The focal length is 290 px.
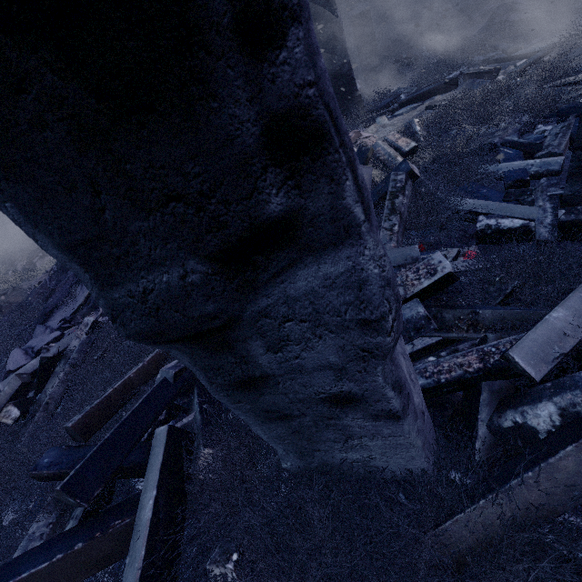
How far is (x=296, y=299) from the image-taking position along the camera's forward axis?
0.84 metres

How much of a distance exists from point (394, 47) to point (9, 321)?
1443 centimetres

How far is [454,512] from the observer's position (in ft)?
4.61

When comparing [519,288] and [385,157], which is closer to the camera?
[519,288]

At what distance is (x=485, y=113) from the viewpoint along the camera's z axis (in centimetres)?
423

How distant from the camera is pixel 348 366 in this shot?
0.98 meters

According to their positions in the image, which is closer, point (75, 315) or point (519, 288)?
point (519, 288)

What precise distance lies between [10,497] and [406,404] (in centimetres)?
374

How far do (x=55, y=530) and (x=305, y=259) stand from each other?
2.95m

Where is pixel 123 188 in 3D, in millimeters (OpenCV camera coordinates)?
(-354, -216, 615)

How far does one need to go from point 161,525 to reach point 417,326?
80.1 inches

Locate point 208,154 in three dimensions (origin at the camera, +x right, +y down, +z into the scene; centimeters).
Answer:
(-17, -28, 59)

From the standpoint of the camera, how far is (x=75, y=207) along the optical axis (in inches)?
25.1

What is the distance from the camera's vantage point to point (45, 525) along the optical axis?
2227mm

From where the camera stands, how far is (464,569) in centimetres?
134

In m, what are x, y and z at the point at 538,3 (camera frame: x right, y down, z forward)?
(6.25, -7.26, 7.34)

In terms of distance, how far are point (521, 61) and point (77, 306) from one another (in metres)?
9.90

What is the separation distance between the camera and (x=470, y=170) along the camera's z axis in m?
3.47

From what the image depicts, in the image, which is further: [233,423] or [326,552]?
[233,423]

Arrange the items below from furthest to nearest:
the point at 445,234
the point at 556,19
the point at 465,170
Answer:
the point at 556,19 > the point at 465,170 > the point at 445,234

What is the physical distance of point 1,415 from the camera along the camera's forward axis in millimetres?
3352

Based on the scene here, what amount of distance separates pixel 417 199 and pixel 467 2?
39.5 feet

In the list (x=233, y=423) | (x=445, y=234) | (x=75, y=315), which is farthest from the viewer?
(x=75, y=315)
